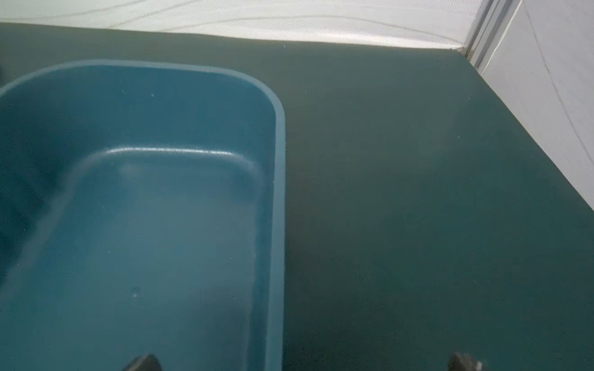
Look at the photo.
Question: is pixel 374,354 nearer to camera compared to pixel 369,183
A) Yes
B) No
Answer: A

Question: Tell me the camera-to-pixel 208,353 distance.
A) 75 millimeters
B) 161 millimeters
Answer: B

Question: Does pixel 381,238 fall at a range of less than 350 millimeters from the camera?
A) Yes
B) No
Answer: A

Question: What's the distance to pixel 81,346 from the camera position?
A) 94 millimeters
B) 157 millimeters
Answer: B

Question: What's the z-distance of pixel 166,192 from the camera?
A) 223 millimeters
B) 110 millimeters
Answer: A

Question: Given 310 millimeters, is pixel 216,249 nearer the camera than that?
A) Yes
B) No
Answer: A

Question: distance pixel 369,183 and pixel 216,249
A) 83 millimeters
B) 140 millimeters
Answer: B

